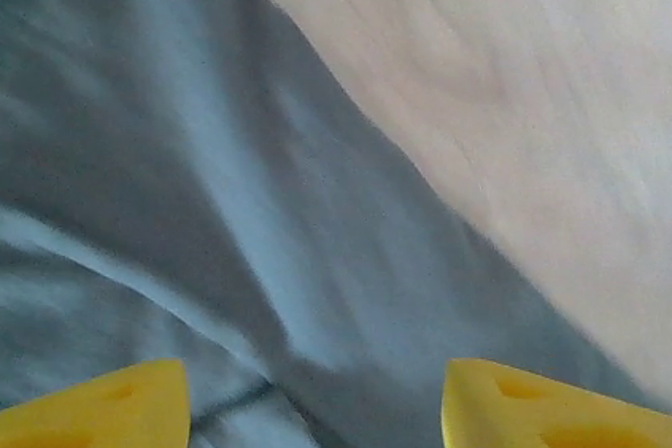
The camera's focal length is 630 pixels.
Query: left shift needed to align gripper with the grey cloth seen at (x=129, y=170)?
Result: yes
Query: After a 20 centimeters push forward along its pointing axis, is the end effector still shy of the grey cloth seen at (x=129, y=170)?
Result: no
